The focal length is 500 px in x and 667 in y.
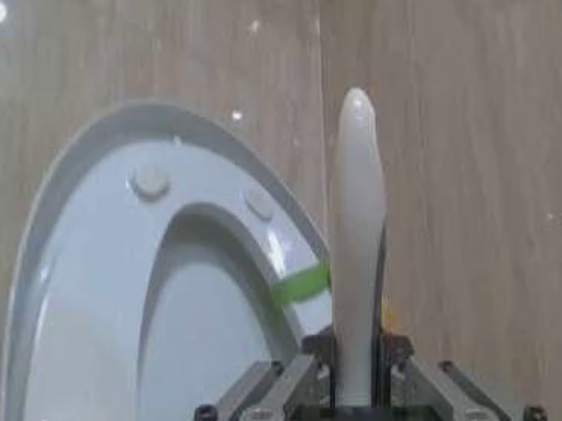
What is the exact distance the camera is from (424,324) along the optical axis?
933 millimetres

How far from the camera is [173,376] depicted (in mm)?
504

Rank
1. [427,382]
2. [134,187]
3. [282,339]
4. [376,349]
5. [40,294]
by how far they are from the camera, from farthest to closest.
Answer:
[282,339] → [134,187] → [40,294] → [376,349] → [427,382]

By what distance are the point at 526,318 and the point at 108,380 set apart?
65.9cm

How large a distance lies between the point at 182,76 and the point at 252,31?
0.713 ft

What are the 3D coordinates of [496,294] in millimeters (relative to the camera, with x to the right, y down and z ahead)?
(374, 110, 826)

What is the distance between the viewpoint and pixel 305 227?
655 mm

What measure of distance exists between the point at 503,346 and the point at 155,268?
0.59m

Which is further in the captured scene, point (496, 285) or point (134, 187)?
point (496, 285)

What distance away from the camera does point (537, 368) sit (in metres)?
0.76

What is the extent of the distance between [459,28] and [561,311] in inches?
17.63

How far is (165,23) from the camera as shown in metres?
0.95

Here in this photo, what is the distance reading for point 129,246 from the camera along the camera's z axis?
47.5 cm

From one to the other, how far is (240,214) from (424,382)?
1.445ft

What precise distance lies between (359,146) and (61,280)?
11.95 inches

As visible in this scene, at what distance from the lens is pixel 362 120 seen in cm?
20.9

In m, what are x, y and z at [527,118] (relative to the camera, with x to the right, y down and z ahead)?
(0.424, -0.119, 0.803)

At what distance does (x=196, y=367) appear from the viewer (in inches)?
20.70

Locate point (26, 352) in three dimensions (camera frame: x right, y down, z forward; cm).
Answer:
(-18.4, 7.7, 38.1)

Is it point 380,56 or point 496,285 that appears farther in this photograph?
point 380,56

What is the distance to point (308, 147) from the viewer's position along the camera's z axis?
1.16 meters

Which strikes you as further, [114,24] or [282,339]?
[114,24]

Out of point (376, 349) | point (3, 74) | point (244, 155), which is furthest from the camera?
point (3, 74)
